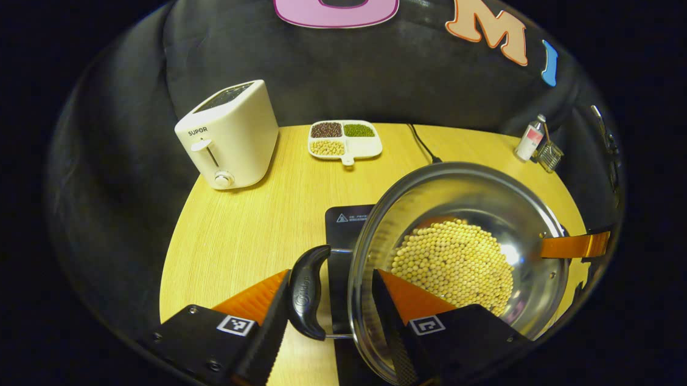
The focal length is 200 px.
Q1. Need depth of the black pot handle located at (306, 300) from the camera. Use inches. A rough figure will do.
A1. 4 inches.

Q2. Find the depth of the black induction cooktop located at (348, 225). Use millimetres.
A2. 220 millimetres.

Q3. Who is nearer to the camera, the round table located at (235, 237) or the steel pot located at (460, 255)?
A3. The steel pot.

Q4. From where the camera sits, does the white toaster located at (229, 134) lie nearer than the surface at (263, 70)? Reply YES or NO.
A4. YES.

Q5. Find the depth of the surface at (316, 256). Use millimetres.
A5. 138 millimetres.

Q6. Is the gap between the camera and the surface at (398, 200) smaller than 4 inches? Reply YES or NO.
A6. NO.

